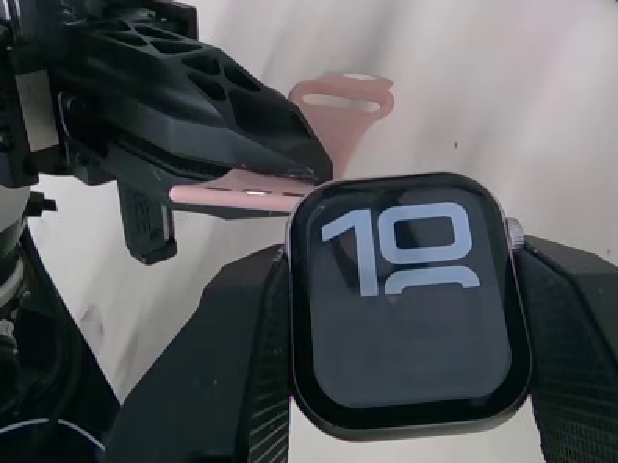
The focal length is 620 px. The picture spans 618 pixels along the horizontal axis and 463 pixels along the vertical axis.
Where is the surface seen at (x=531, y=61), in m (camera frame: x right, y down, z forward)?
(0.073, -0.056, 0.197)

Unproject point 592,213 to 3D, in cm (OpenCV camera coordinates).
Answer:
(8.1, -0.5, 17.2)

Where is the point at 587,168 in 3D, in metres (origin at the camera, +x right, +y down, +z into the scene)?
(0.081, -0.018, 0.176)

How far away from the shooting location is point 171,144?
5.16 inches

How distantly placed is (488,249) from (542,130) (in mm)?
113

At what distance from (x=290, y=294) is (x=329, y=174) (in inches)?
1.92

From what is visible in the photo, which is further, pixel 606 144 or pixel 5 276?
pixel 5 276

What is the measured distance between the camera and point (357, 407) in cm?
8.6

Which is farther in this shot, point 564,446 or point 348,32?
point 348,32

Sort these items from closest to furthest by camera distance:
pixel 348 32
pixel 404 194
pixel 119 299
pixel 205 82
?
pixel 404 194 → pixel 205 82 → pixel 348 32 → pixel 119 299

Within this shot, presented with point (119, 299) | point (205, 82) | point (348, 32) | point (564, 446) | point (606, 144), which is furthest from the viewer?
point (119, 299)

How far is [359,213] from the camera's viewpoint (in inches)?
3.97

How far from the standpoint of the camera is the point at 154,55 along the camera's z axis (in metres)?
0.132

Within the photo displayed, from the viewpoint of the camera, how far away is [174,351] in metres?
0.072

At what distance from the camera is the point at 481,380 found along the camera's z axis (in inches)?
3.35

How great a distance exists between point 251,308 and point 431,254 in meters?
0.030

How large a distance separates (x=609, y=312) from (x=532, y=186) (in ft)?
0.405

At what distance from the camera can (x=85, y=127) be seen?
0.501 ft

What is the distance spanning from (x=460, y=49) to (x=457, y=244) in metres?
0.150

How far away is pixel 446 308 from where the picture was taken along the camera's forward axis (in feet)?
0.291

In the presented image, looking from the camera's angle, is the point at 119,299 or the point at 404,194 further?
the point at 119,299

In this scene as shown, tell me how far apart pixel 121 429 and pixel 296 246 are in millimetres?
43

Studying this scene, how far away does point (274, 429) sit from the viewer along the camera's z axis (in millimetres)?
74
